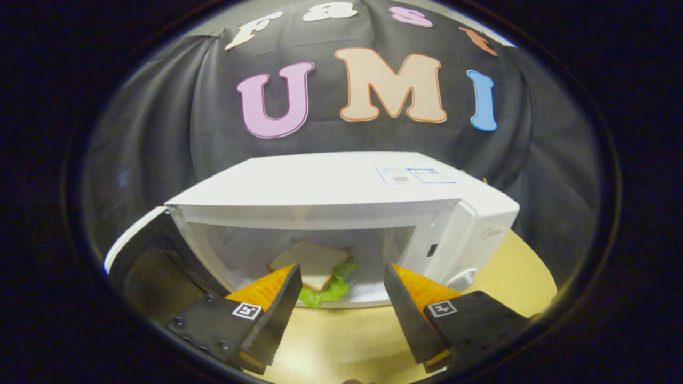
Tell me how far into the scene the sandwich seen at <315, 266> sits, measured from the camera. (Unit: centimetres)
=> 25.7 centimetres
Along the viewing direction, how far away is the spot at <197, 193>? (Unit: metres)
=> 0.167 metres
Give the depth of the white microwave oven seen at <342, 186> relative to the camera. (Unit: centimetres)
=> 16.8 centimetres
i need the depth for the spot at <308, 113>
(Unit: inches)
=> 18.9 inches
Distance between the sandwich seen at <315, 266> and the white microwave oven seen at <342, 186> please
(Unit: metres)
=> 0.172 metres
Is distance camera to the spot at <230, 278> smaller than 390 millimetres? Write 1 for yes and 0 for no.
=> 1
